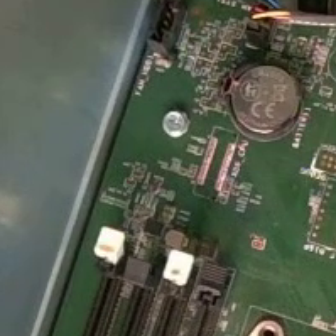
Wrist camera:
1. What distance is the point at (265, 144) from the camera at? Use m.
Roughly 0.203 m.
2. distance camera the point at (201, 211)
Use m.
Roughly 0.204 m.
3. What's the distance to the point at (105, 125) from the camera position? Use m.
Roughly 0.207 m.
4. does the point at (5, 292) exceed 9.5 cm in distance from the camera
Yes.
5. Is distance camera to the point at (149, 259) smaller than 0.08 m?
No.
